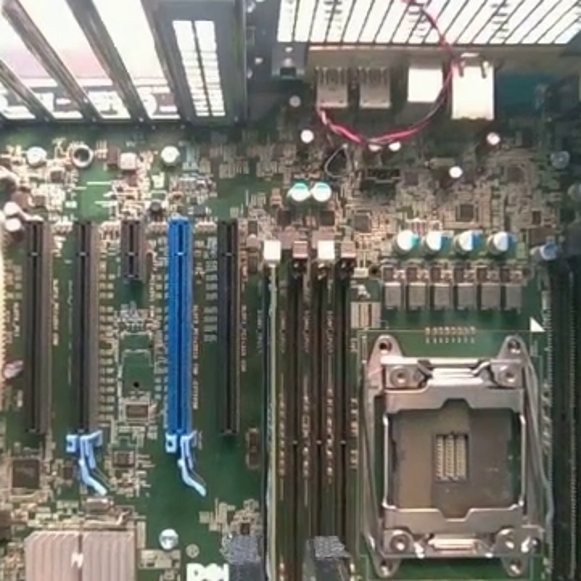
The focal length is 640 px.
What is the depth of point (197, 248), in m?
0.28
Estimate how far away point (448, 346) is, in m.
0.28
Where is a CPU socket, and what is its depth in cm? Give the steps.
Pixel: (449, 451)
Edges: (451, 359), (451, 557)
Span in pixels = 557 − 359 = 198 px
True span ≈ 8.4 cm
Depth = focal length × true span ÷ span in pixels = 640 × 8.4 ÷ 198 = 27.2 cm
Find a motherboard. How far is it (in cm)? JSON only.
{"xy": [465, 192], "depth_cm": 27.7}
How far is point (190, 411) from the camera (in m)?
0.27
